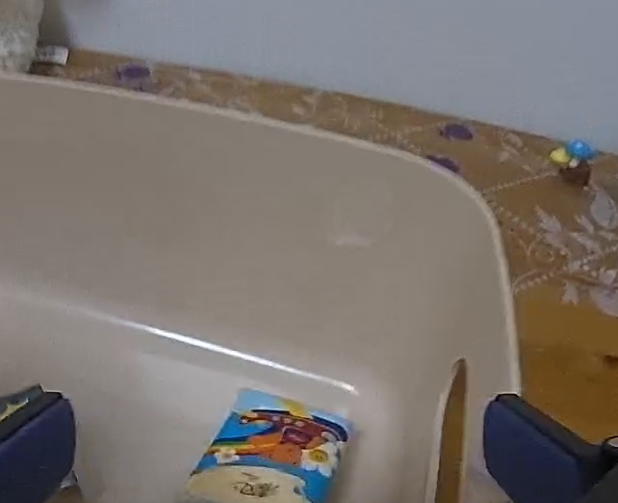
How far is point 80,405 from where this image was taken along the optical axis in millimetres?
293

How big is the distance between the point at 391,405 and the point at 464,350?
0.078 metres

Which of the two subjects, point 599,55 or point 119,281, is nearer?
point 119,281

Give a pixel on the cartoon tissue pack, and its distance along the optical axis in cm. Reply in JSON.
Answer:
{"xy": [266, 472], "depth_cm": 24.5}

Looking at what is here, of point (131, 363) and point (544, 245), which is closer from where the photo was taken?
point (131, 363)

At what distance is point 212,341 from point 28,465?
0.698 ft

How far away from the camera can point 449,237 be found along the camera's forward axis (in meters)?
0.255

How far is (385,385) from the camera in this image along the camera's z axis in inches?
11.95

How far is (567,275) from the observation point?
1.350 ft

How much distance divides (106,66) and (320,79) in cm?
16.9

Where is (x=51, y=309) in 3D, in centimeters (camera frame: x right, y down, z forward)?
(-12.3, 2.8, 32.9)

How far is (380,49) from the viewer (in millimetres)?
526

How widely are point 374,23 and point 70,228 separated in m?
0.304

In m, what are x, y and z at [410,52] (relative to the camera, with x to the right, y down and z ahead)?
(0.077, -0.149, 0.524)

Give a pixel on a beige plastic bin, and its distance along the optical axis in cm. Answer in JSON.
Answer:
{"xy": [141, 178], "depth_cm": 28.6}

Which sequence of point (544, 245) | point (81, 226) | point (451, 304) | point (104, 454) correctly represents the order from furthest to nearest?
point (544, 245), point (81, 226), point (104, 454), point (451, 304)

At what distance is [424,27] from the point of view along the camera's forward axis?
51.0 centimetres

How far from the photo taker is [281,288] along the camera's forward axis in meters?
0.303

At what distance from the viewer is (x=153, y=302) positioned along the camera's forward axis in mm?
322
